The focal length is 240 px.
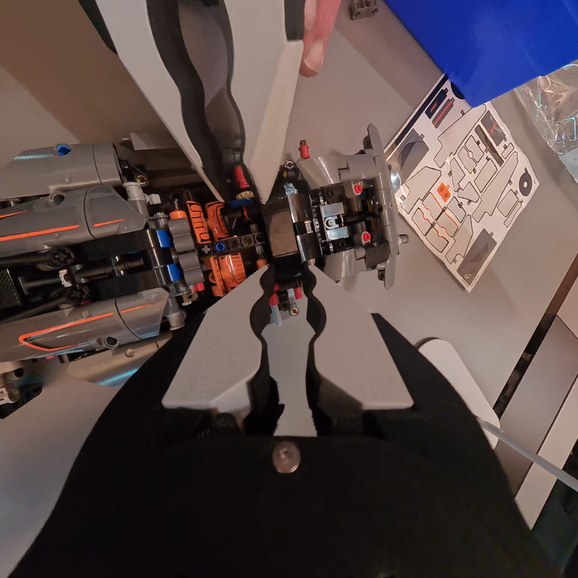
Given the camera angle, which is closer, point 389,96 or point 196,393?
point 196,393

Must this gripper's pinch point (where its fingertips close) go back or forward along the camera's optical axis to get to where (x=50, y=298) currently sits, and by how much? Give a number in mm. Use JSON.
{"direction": "back", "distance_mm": 55}

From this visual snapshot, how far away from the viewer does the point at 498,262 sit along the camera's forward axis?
0.256 m

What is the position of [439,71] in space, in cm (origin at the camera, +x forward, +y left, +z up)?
(21.4, -13.2, 19.1)

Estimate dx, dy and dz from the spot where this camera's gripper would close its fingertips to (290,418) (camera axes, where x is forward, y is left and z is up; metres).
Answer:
(0.049, -0.001, -0.122)

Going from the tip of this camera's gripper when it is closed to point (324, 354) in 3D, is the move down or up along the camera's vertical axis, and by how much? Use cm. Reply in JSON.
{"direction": "down", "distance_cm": 3.6}

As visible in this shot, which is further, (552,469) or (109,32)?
(552,469)

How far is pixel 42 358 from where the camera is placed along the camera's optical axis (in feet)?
0.482

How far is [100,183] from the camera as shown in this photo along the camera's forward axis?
11.1 centimetres

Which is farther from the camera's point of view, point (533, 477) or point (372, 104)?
point (533, 477)

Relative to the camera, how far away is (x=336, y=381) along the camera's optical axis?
68 millimetres

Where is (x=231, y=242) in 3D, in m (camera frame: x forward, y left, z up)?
(0.142, 0.034, 0.027)

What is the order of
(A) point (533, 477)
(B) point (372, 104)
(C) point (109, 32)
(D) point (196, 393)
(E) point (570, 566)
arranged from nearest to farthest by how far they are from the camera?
(D) point (196, 393) < (C) point (109, 32) < (B) point (372, 104) < (A) point (533, 477) < (E) point (570, 566)

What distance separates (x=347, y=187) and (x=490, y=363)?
10.20 inches

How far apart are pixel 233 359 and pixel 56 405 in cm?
15.9

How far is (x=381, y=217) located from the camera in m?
0.167

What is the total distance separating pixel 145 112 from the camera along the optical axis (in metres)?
0.153

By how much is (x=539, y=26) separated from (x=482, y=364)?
0.906ft

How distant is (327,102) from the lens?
18.7 cm

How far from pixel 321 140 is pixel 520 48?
0.491 ft

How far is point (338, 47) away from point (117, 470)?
270 millimetres

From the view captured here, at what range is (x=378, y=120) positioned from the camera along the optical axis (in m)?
0.201

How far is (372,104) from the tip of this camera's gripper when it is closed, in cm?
15.9

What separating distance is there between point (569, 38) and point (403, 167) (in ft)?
0.365

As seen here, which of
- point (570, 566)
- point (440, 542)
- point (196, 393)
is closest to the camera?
point (440, 542)

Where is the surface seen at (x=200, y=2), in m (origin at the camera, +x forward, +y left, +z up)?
(0.137, 0.050, 0.162)

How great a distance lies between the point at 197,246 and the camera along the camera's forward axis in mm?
135
